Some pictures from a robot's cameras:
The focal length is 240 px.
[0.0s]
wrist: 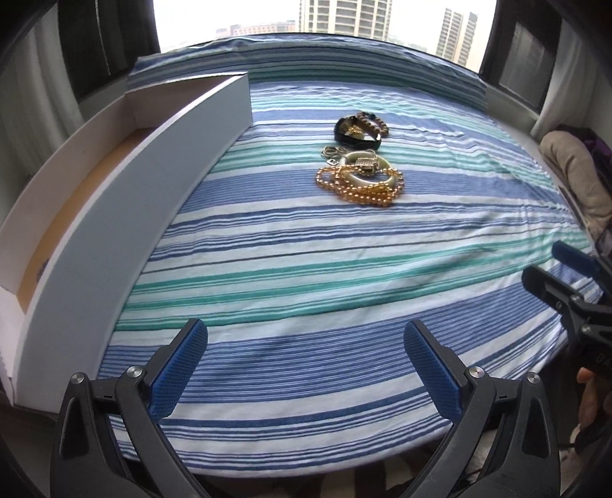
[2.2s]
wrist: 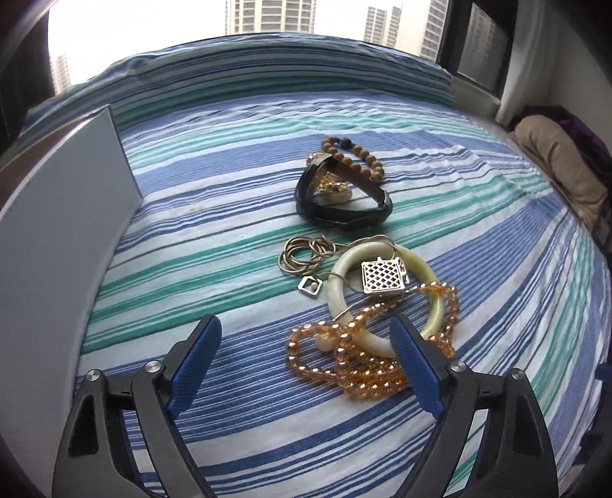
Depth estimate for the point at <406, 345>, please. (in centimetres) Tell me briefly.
Roughly 9.0 centimeters from the viewpoint.
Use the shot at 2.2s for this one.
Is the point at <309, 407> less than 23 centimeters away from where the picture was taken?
Yes
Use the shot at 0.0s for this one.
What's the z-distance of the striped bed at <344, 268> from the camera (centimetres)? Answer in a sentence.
Its depth is about 21.9 centimeters.
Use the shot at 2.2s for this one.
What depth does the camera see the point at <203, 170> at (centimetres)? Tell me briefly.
Around 21.2 centimeters.
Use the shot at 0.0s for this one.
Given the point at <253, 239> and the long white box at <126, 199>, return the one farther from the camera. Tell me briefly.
the point at <253, 239>
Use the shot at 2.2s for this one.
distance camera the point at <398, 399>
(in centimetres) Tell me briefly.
Around 10.5 centimeters.
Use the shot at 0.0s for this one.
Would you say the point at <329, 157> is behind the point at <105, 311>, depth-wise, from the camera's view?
Yes
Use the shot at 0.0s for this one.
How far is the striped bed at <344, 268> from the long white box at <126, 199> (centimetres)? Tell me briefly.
Around 21.5 centimeters, point to point.
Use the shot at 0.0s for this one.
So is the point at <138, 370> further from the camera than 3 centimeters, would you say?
Yes
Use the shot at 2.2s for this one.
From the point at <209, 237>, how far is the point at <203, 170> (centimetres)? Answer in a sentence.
It comes to 9.4 centimeters.
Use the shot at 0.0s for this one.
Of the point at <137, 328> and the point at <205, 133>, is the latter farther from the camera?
Yes
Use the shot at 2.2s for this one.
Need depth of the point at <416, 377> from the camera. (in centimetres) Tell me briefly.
Around 7.6 centimeters.
